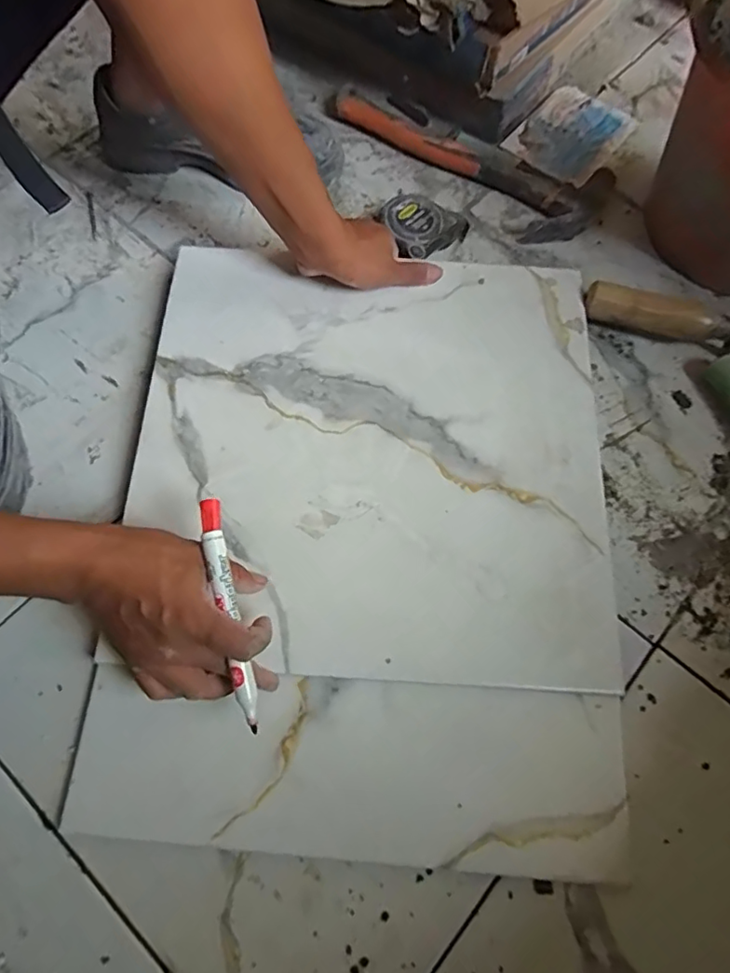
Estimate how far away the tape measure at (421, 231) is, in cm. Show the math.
Opposite edges: (398, 255), (461, 213)
Physical size across the line of sight ≈ 7.9 cm
Size in the image = √((461 - 398)² + (255 - 213)²) = 76 px
Focal length ≈ 570 px
Depth = focal length × physical size / size in the image = 570 × 7.9 / 76 = 59.2 cm
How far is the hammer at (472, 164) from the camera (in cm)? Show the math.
Opposite edges: (326, 107), (610, 201)
Physical size across the line of sight ≈ 33.5 cm
Size in the image = √((610 - 326)² + (201 - 107)²) = 299 px
Depth = focal length × physical size / size in the image = 570 × 33.5 / 299 = 63.9 cm
